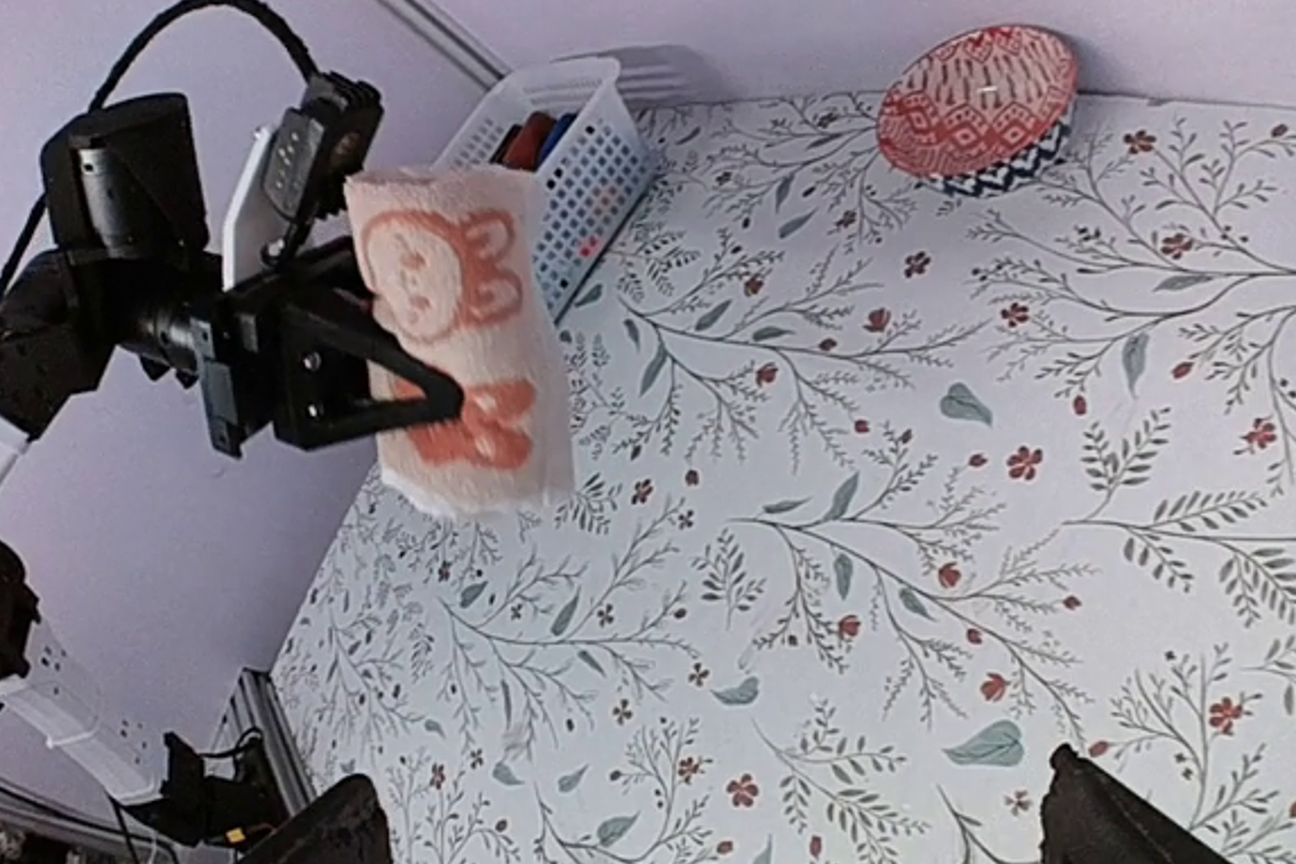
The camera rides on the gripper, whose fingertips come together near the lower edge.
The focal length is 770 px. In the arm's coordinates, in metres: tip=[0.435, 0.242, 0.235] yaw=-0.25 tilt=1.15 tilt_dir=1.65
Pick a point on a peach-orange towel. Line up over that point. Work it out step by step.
Peach-orange towel: pixel (444, 238)
Where the gripper would land: (1065, 832)
Error right in the image ≈ -0.097 m
Error up in the image ≈ 0.174 m
Image right, in the arm's axes = (cos(yaw), sin(yaw)) = (cos(-0.25), sin(-0.25)) = (0.969, -0.247)
Image up, in the arm's axes = (-sin(yaw), cos(yaw)) = (0.247, 0.969)
Move = error right × image right + error up × image up = -0.097 × (0.969, -0.247) + 0.174 × (0.247, 0.969) = (-0.051, 0.193) m
New position = tip + move = (0.435, 0.242) + (-0.051, 0.193) = (0.384, 0.435) m
Length of the move = √((-0.051)² + 0.193²) = 0.200 m
Lined up to begin with (within 0.02 m)? 0.200 ≥ 0.02, so no
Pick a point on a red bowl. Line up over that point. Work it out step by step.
Red bowl: pixel (991, 91)
Where the gripper would land: (1065, 832)
Error right in the image ≈ 0.070 m, ignoring height (the point only appears left of the landing spot because of the viewpoint)
Error up in the image ≈ 0.381 m
Image right, in the arm's axes = (cos(yaw), sin(yaw)) = (cos(-0.25), sin(-0.25)) = (0.969, -0.247)
Image up, in the arm's axes = (-sin(yaw), cos(yaw)) = (0.247, 0.969)
Move = error right × image right + error up × image up = 0.070 × (0.969, -0.247) + 0.381 × (0.247, 0.969) = (0.162, 0.352) m
New position = tip + move = (0.435, 0.242) + (0.162, 0.352) = (0.597, 0.594) m
Length of the move = √(0.162² + 0.352²) = 0.387 m
Lined up to begin with (within 0.02 m)? 0.387 ≥ 0.02, so no
